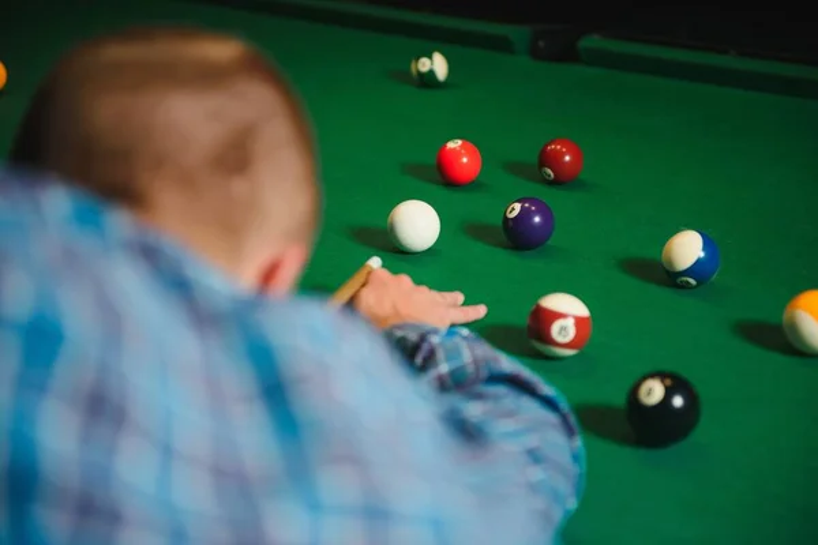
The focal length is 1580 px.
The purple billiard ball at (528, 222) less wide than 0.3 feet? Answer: yep
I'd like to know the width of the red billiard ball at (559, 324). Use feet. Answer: about 0.2 feet
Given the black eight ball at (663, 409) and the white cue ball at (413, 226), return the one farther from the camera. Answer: the white cue ball
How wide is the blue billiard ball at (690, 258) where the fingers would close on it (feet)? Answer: about 0.2 feet
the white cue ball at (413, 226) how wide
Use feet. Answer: about 0.2 feet
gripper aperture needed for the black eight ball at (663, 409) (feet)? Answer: about 0.2 feet
